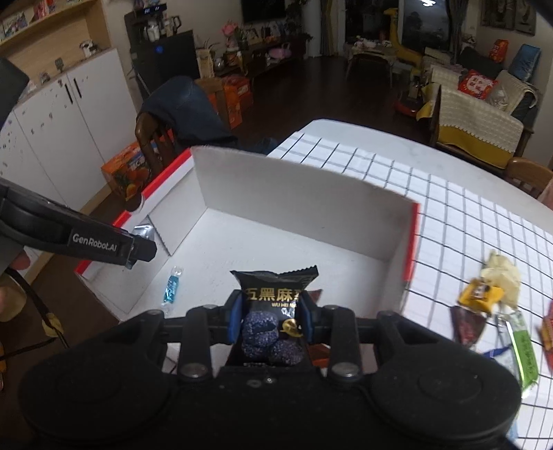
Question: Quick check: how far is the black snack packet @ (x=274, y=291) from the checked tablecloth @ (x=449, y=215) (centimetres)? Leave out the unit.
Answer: 36.3

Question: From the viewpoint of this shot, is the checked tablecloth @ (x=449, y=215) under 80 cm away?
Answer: yes

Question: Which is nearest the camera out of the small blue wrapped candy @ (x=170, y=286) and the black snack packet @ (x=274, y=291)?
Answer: black snack packet

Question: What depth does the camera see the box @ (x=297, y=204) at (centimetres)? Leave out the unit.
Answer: 30.3

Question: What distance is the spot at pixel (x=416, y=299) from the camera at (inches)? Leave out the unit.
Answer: 10.6

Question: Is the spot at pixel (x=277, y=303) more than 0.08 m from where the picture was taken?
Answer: yes

